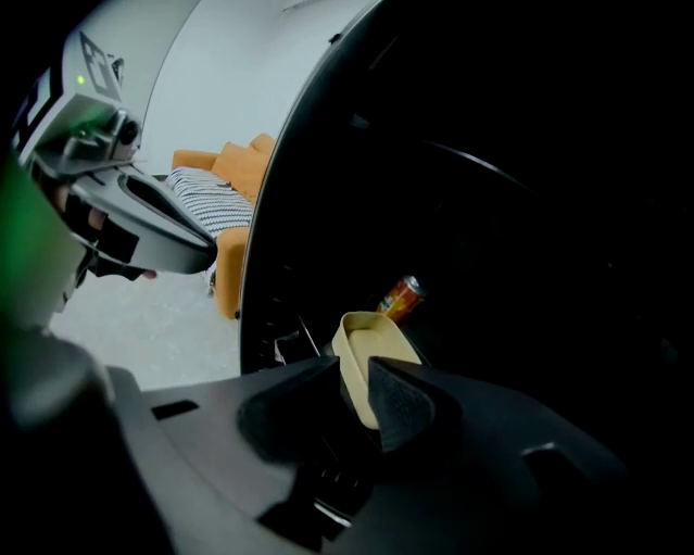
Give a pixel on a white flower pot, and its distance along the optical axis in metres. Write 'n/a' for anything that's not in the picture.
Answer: n/a
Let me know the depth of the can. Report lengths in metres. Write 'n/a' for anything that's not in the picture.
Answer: approx. 0.291 metres
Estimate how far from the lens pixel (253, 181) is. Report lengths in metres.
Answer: approx. 0.920 metres
